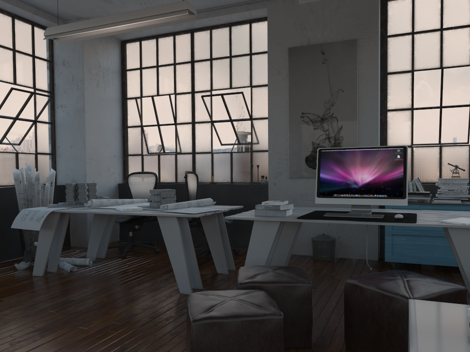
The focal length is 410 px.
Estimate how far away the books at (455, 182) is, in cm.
446.9
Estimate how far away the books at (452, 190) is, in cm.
447.5
